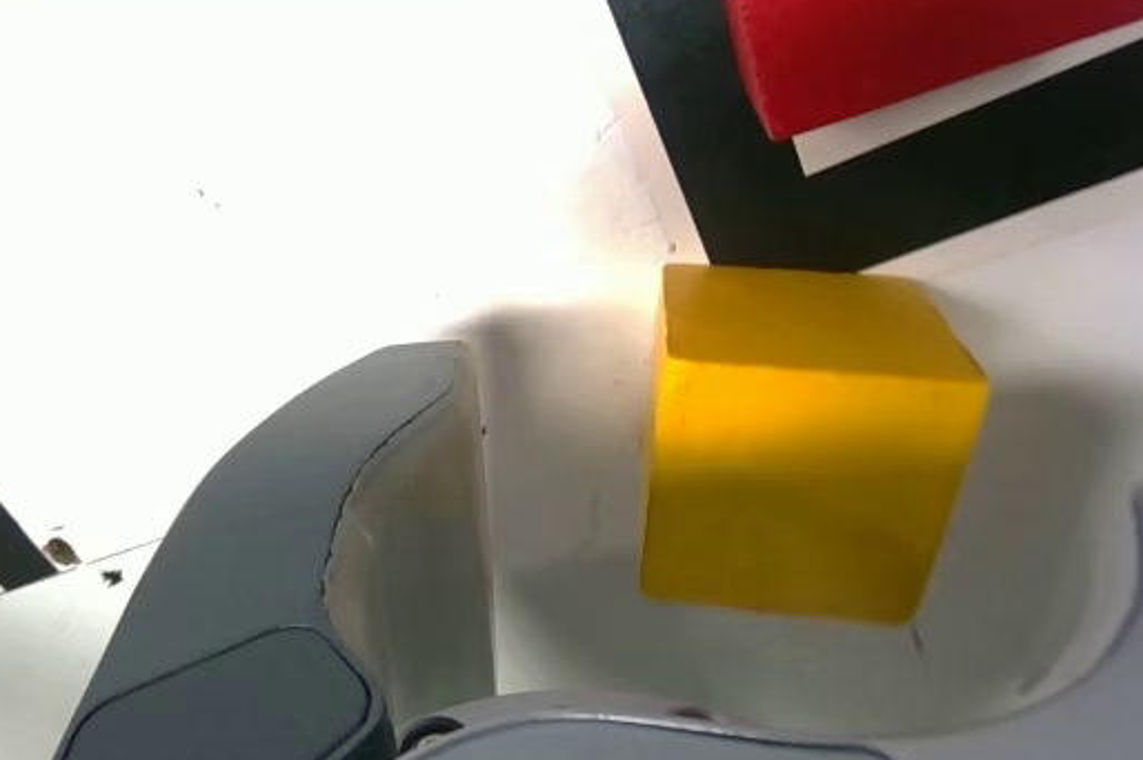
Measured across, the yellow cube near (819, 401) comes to 4.0 centimetres.
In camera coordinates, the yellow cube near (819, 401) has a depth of 11.0 centimetres.
